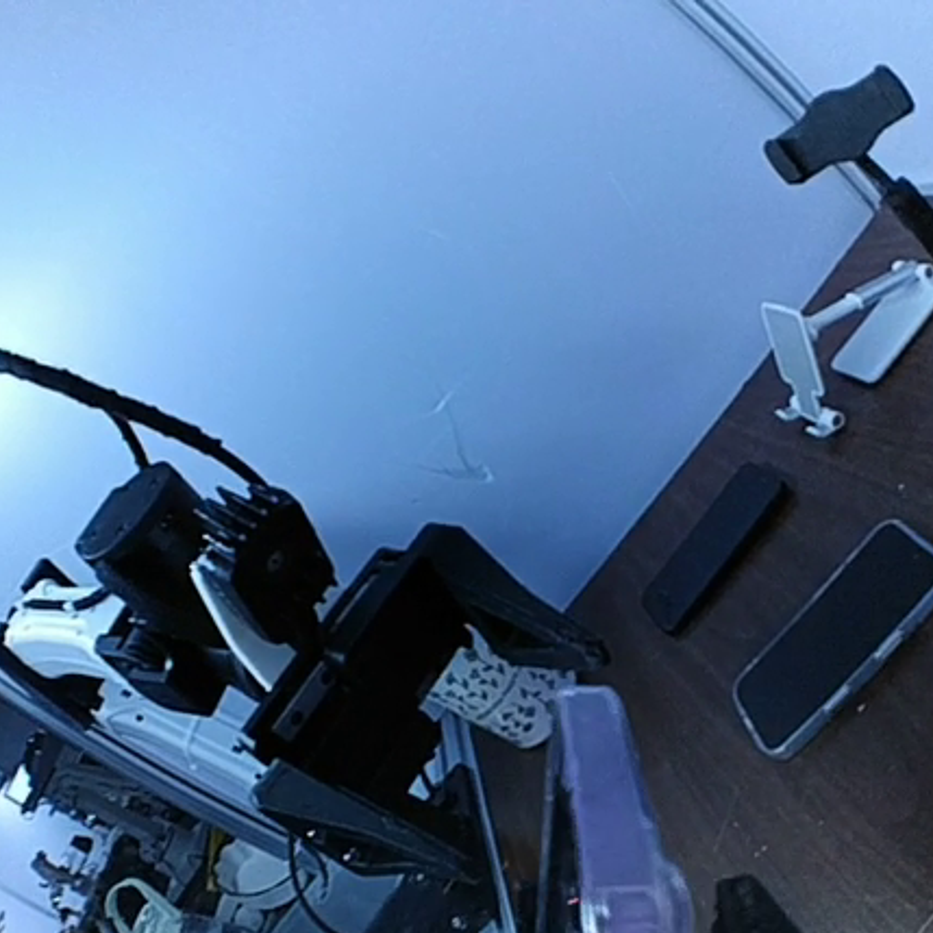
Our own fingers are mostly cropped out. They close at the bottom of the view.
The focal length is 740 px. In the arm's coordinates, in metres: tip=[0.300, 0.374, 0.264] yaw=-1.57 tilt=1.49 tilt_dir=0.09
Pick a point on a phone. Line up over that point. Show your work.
Phone: at (892, 581)
Going straight down, the gripper lands at: (610, 926)
Error right in the image ≈ 0.022 m
Error up in the image ≈ 0.270 m
Image right, in the arm's axes = (cos(yaw), sin(yaw)) = (cos(-1.57), sin(-1.57)) = (0.001, -1.000)
Image up, in the arm's axes = (-sin(yaw), cos(yaw)) = (1.000, 0.001)
Move = error right × image right + error up × image up = 0.022 × (0.001, -1.000) + 0.270 × (1.000, 0.001) = (0.270, -0.022) m
Goal = tip + move = (0.300, 0.374) + (0.270, -0.022) = (0.570, 0.352) m
Distance to move = √(0.270² + (-0.022)²) = 0.271 m
Lined up before the move (within 0.02 m)? 0.271 ≥ 0.02, so no
